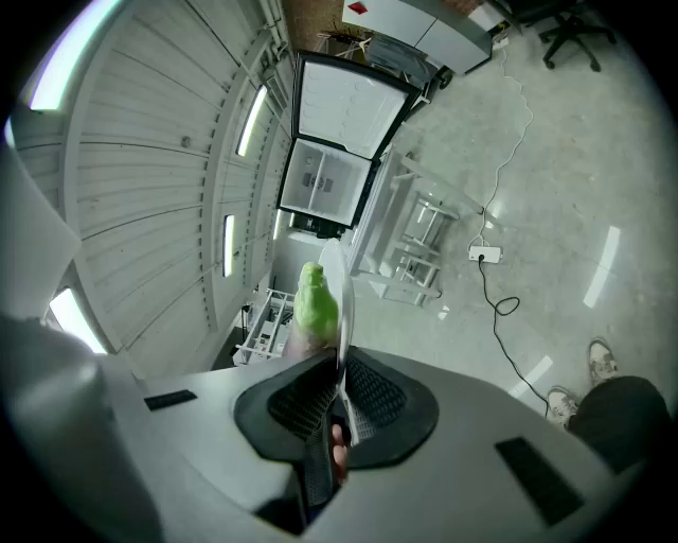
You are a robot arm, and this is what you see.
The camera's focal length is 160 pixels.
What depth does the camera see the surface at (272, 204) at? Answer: About 432.7 cm
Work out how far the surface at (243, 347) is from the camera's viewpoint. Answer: About 244.3 cm
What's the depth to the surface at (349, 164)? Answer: About 90.1 cm
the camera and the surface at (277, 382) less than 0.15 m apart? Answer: Yes
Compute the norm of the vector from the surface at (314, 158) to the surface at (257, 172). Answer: About 357.9 cm
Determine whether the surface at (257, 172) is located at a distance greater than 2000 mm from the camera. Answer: Yes
